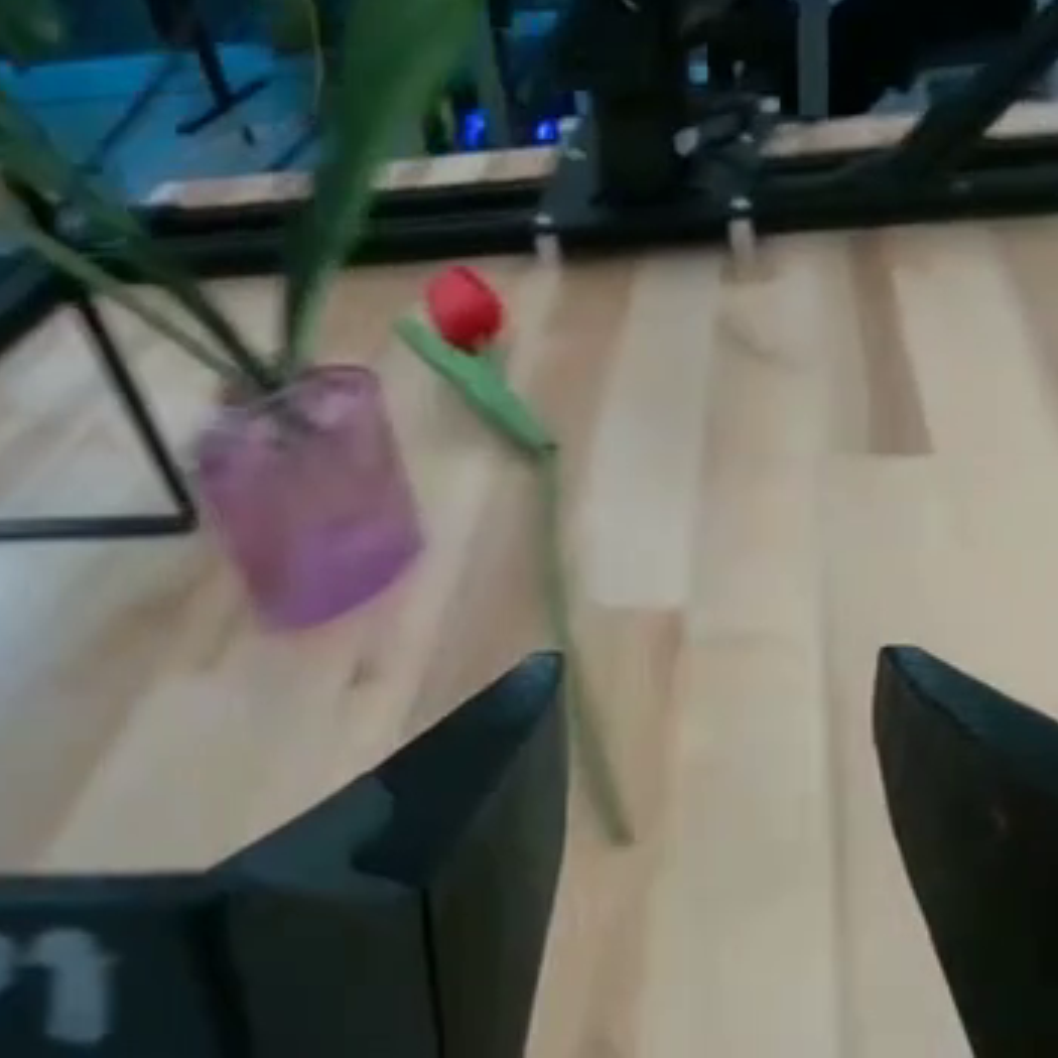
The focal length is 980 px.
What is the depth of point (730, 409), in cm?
41.3
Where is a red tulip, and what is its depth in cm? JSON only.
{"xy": [460, 303], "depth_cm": 45.6}
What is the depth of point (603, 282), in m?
0.53
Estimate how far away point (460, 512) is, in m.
0.38
